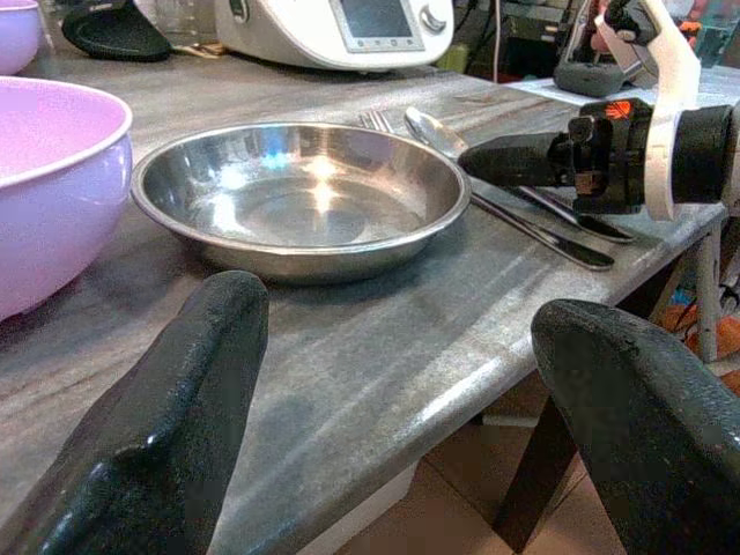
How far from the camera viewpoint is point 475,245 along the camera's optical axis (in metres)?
0.241

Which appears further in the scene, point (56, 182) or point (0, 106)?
point (0, 106)

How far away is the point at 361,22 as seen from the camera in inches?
21.28

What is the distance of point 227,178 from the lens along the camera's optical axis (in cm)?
25.2

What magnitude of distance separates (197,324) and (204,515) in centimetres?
2.8

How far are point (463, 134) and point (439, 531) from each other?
0.719 m

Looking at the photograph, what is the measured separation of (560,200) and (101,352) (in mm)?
257

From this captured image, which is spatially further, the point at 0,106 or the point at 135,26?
the point at 135,26

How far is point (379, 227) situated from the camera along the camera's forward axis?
24.5 cm

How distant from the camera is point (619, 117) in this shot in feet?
0.758

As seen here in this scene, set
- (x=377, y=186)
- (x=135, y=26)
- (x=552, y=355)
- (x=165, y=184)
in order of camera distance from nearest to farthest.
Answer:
1. (x=552, y=355)
2. (x=165, y=184)
3. (x=377, y=186)
4. (x=135, y=26)

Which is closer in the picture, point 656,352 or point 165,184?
point 656,352

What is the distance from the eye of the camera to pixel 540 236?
25.2 cm

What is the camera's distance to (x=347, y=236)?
0.238 m

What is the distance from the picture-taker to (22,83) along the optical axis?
20.0 cm

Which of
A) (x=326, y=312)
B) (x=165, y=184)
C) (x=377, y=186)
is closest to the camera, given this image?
(x=326, y=312)

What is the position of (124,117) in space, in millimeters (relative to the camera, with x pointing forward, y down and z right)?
(185, -63, -99)

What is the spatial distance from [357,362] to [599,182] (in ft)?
0.542

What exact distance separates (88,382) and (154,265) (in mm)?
66

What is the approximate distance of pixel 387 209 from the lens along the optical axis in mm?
258

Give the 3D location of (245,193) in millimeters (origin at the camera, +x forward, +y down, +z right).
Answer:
(253, -44, -69)

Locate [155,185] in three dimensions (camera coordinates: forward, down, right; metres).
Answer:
(0.210, -0.040, -0.098)

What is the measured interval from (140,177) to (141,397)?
167 mm
